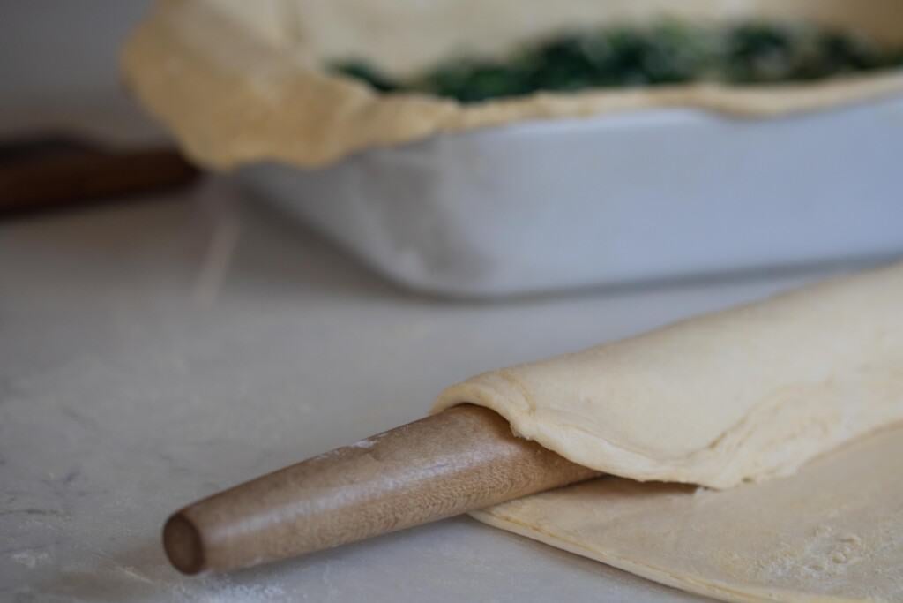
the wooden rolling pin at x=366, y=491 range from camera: 22.7 inches
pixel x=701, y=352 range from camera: 26.6 inches
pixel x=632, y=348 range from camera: 26.4 inches
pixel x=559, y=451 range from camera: 24.1 inches
